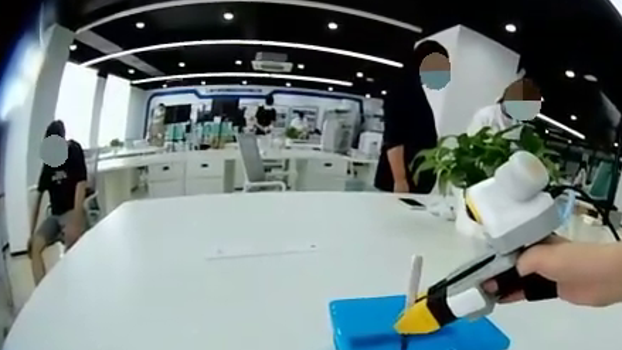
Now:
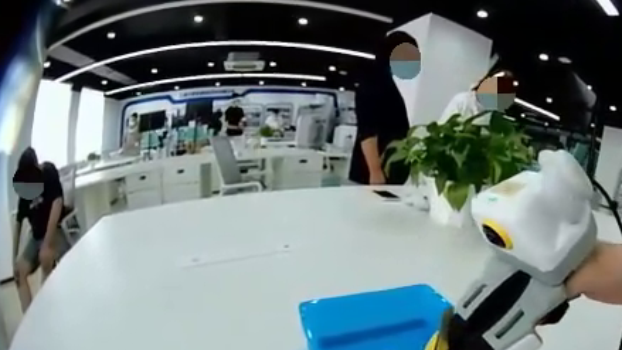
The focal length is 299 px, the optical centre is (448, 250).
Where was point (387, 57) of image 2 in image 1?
[417, 66]
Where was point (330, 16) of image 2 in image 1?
[360, 22]
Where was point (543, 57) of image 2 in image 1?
[569, 74]
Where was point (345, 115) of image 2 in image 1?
[370, 122]
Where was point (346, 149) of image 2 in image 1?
[371, 155]
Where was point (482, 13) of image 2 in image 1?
[510, 27]
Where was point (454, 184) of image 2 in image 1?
hidden
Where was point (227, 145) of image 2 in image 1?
[253, 143]
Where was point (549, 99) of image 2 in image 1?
[573, 117]
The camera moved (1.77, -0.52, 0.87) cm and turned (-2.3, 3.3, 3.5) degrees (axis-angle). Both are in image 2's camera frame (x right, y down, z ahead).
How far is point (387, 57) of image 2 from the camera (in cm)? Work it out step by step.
In image 1: (417, 66)
Lens distortion: too large to triangulate
Depth ≈ 121.0 cm
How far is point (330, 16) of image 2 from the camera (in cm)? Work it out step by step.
In image 1: (360, 22)
Lens distortion: too large to triangulate
Depth ≈ 294.0 cm
